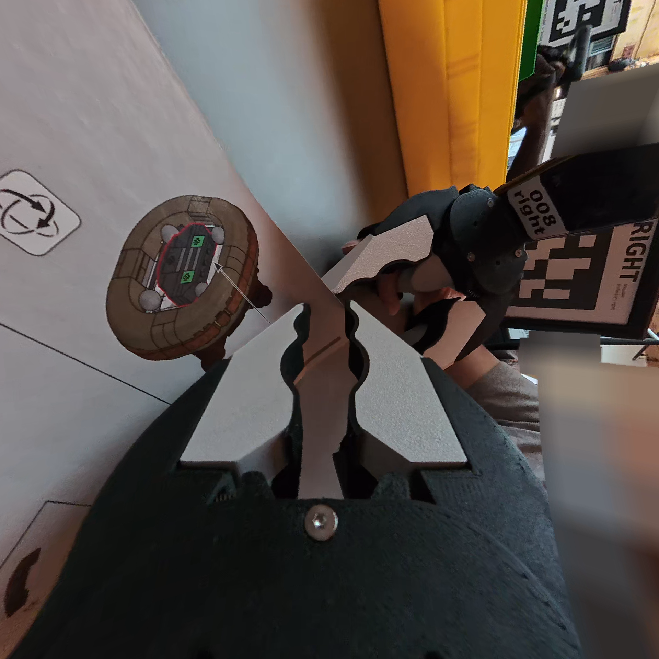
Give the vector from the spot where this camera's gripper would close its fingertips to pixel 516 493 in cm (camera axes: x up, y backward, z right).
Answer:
(-4.8, 9.5, 3.9)

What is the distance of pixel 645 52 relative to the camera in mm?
4676

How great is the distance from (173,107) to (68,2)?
0.030 meters

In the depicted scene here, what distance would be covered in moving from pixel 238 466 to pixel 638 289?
652 mm

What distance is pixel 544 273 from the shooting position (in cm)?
50.8

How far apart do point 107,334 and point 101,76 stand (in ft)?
0.250

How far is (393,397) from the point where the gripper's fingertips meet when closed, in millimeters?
83

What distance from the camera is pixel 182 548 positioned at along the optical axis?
0.154 feet

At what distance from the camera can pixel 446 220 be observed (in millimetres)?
179

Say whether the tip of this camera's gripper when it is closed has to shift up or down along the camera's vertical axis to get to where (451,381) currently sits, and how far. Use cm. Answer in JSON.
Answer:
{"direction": "down", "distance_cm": 3.0}

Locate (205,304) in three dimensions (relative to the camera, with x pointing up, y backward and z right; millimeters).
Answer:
(11, -117, -53)

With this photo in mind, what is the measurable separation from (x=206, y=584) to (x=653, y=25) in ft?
27.625

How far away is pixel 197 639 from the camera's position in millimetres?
38

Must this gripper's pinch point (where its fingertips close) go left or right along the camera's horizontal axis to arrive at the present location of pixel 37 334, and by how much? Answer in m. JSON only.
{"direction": "left", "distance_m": 0.078}

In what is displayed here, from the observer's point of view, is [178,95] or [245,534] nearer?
[245,534]

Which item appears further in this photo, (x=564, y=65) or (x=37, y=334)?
(x=564, y=65)

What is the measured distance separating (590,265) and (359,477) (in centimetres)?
52.8

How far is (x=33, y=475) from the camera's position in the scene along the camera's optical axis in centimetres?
7.5

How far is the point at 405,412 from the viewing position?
7.5cm

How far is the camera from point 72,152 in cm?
7.7

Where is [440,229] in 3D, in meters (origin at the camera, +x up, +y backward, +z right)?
(0.067, -0.184, 0.074)

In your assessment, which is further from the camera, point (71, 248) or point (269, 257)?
point (269, 257)

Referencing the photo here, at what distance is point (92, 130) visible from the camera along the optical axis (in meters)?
0.080

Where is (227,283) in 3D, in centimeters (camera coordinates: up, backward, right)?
(2.1, -12.5, -4.6)

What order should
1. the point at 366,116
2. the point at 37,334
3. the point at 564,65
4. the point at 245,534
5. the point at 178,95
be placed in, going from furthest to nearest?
the point at 564,65 → the point at 366,116 → the point at 178,95 → the point at 37,334 → the point at 245,534

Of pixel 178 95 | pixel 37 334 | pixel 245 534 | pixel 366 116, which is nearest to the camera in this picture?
pixel 245 534

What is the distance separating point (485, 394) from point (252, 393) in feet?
1.673
